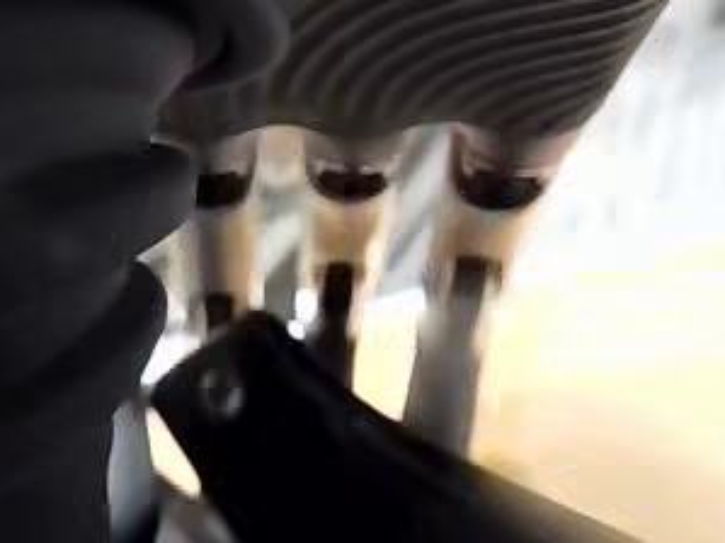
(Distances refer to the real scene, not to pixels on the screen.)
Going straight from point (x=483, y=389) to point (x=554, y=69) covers 9 cm.
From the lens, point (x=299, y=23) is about 8 cm away.
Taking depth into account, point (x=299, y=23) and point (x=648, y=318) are 12 cm apart.
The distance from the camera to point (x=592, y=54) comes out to 10 cm.
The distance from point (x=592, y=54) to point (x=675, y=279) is 10 cm.
